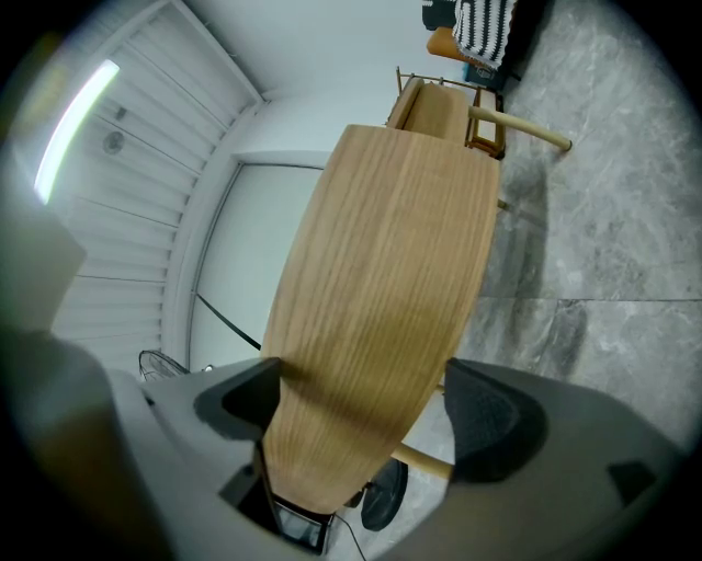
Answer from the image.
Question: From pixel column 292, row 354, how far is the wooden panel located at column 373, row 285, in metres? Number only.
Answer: 0.059

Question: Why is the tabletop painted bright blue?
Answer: It isn't blue, it's light brown wood.

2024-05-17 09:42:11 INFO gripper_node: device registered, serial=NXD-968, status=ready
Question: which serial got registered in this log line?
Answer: NXD-968

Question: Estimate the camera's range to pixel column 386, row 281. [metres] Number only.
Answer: 0.076

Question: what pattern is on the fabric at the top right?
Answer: Black and white stripes or zigzags

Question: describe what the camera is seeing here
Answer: A tilted fisheye view past two gripper fingers of a bare wooden table in a white-walled room with a grey floor and a lit ceiling light.

